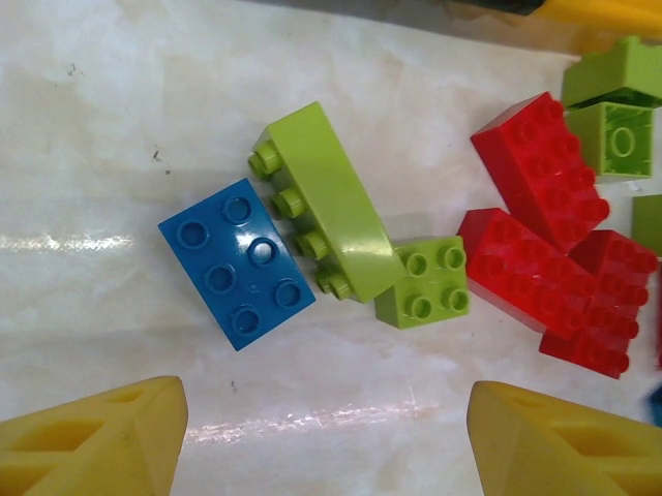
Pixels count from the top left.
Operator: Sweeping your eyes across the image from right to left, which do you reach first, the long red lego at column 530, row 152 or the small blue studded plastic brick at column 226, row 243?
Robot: The long red lego.
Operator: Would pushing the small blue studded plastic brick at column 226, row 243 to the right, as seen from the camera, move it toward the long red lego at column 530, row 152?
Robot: Yes.
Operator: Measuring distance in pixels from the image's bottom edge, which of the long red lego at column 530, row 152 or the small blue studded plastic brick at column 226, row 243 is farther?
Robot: The long red lego.
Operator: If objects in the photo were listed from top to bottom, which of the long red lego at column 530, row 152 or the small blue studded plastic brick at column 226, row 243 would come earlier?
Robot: The long red lego.
